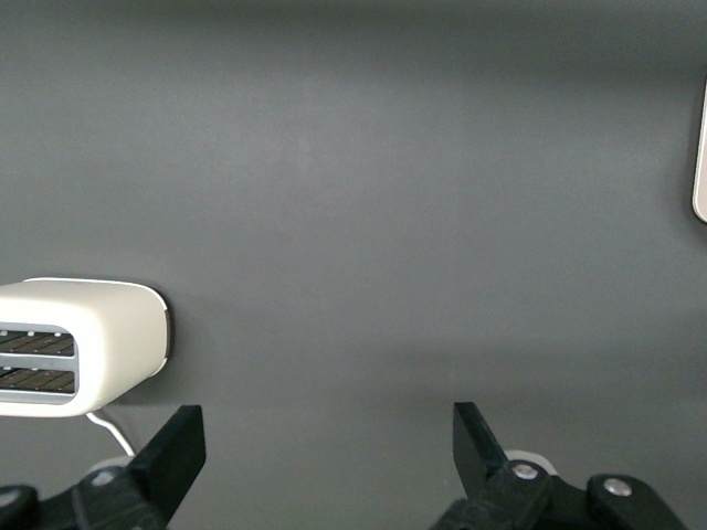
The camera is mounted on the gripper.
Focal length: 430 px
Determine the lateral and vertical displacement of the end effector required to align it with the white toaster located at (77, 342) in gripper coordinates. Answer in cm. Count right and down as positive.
-28.4, 4.0

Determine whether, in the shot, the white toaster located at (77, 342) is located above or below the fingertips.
above

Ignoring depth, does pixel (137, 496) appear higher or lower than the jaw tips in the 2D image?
lower

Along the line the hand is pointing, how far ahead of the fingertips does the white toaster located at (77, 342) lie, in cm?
28.0

